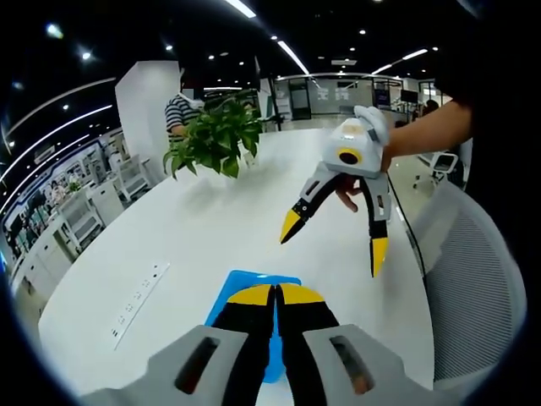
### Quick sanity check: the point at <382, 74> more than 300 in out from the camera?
no

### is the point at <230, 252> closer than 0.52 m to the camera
yes

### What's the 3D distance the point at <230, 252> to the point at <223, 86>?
5595 mm

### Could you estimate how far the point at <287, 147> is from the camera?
1096 mm

